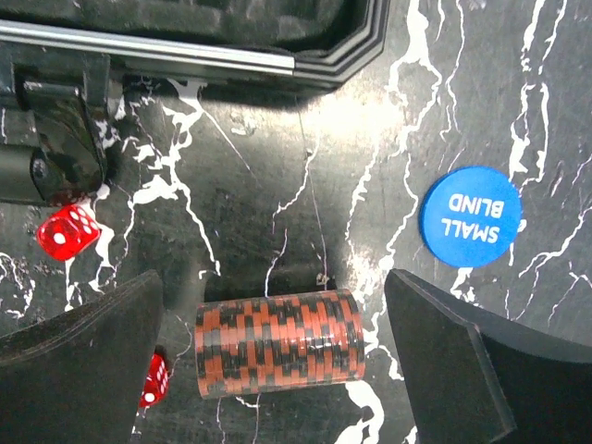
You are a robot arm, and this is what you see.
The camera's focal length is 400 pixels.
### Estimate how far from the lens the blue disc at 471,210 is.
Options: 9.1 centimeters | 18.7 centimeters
18.7 centimeters

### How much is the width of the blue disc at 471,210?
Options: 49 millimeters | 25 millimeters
49 millimeters

